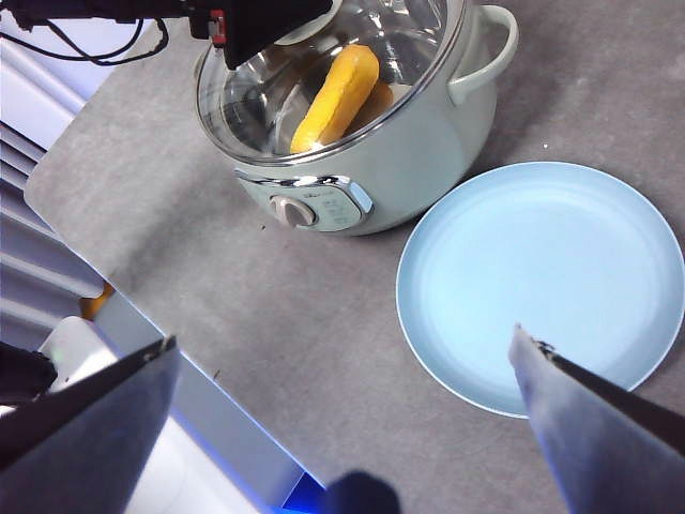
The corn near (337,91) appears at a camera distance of 17in.
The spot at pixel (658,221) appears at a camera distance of 13in.
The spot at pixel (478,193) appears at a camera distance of 16in.
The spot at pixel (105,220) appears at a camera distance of 25in.
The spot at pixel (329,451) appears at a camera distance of 15in.
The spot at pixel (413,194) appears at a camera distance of 15in.
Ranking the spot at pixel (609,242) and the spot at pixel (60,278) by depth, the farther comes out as the spot at pixel (60,278).
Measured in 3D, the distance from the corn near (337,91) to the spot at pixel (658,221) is 11in.
